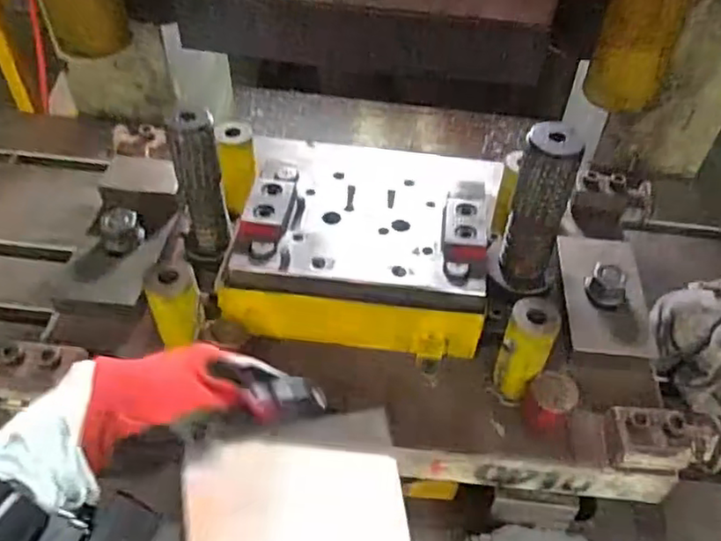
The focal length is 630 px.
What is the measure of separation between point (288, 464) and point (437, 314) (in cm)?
23.1

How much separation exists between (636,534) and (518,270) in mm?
290

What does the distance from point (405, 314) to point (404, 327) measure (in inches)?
0.49

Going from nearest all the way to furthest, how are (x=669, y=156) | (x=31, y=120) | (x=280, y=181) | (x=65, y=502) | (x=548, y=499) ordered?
(x=65, y=502) < (x=548, y=499) < (x=280, y=181) < (x=669, y=156) < (x=31, y=120)

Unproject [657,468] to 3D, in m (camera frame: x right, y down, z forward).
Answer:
(0.243, 0.162, 0.505)

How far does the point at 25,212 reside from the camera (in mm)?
1004

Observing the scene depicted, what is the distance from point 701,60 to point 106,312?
825mm

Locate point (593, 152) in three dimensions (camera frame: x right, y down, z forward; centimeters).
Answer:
(37.5, -18.9, 99.7)

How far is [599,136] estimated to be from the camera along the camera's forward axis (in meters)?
0.97

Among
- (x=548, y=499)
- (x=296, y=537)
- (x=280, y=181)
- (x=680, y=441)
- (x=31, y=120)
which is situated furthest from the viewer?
(x=31, y=120)

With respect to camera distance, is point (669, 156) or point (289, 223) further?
point (669, 156)

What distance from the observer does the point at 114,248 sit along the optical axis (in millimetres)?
647

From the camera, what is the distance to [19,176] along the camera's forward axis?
1.01 meters

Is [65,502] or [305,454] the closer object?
[65,502]

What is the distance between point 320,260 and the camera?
1.831 feet

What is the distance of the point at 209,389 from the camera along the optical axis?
1.165 feet

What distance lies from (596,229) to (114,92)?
29.33 inches

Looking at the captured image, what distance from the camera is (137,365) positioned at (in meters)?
0.35

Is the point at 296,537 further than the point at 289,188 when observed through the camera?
No

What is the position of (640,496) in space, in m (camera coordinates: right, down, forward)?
(0.249, 0.201, 0.549)

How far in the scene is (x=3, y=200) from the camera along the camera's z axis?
991 mm

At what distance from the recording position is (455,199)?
603 mm

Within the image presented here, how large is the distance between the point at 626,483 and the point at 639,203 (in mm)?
338
